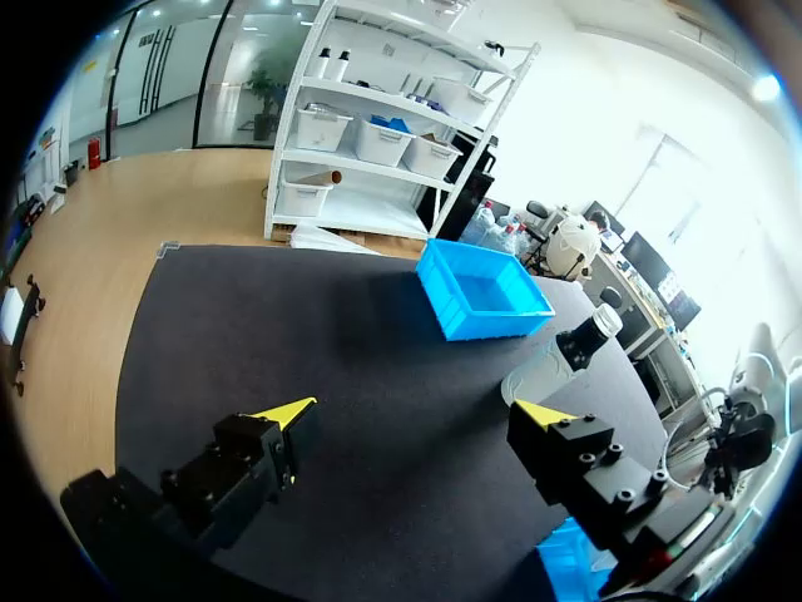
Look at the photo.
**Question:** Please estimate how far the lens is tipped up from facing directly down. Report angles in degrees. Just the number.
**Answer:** 48

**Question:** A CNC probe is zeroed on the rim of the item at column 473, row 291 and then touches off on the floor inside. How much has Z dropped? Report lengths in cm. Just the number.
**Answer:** 6.8

